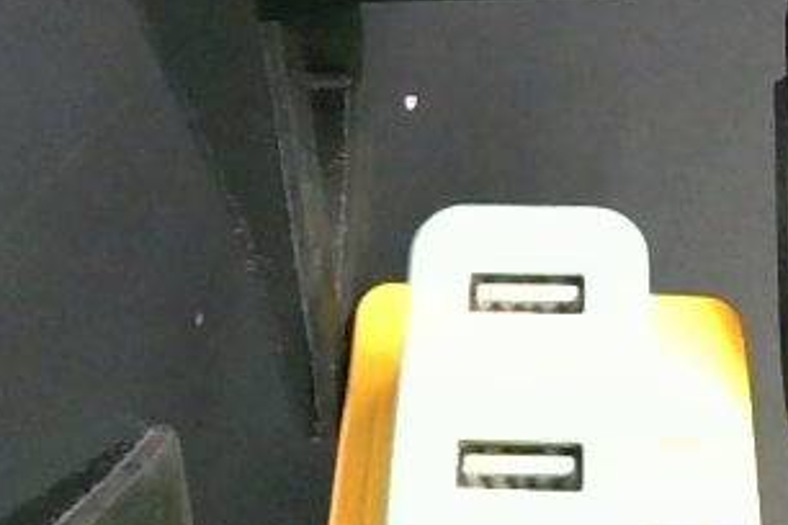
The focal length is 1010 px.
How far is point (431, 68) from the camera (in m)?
0.283
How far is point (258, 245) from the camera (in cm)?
14.3
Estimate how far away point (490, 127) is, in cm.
27.2
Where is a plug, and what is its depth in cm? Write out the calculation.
Position in the image: (521, 508)
Opposite edges: (395, 423), (652, 423)
Apparent span = 652 - 395 = 257 px
Actual span ≈ 2.6 cm
Depth = focal length · actual span / apparent span = 1010 · 2.6 / 257 = 10.2 cm
